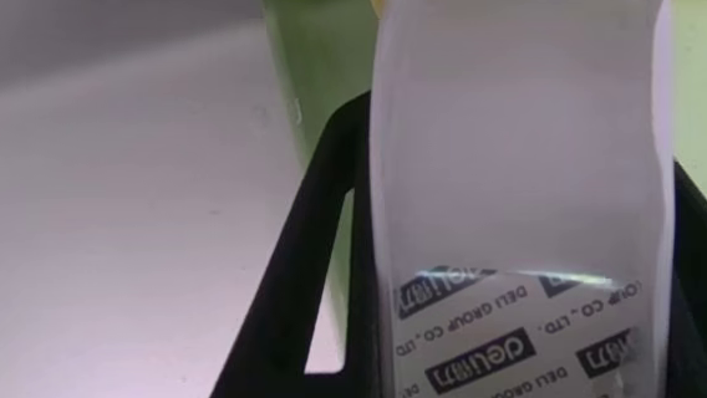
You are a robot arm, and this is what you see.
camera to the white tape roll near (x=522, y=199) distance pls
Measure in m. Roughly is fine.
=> 0.12 metres
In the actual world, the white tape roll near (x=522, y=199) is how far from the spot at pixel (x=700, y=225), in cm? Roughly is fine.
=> 3 centimetres
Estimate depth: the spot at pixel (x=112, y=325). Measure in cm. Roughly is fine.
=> 23 centimetres
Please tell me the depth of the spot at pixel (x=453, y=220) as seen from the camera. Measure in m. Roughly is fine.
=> 0.12 metres
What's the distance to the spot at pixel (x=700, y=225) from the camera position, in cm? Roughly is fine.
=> 13 centimetres
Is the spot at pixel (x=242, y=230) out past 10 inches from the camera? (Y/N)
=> N
